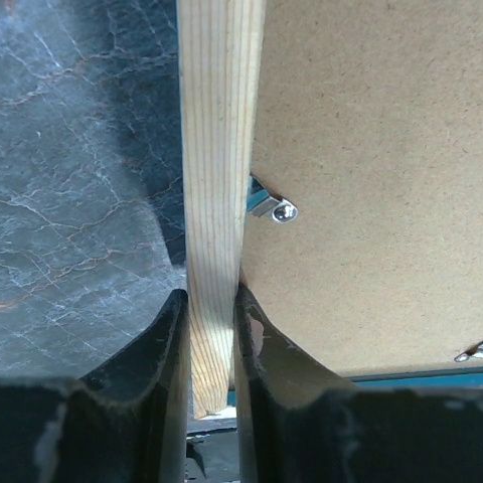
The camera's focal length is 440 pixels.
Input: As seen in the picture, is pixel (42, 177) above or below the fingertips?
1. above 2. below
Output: 1.
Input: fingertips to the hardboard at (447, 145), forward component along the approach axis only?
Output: 1.0 centimetres
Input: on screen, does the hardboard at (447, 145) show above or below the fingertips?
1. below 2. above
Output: 2.
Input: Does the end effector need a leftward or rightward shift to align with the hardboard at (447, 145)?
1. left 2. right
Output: 2.
